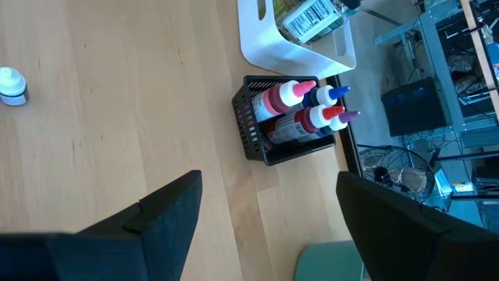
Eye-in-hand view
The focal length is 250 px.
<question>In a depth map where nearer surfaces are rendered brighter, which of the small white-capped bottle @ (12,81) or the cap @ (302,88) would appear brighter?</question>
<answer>the small white-capped bottle</answer>
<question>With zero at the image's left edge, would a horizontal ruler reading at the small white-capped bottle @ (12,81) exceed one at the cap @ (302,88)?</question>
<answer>no</answer>
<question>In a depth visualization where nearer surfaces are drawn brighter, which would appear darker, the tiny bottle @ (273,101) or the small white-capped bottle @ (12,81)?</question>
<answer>the tiny bottle</answer>
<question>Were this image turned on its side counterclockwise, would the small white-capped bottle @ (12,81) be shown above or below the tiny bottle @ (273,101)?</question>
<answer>below</answer>
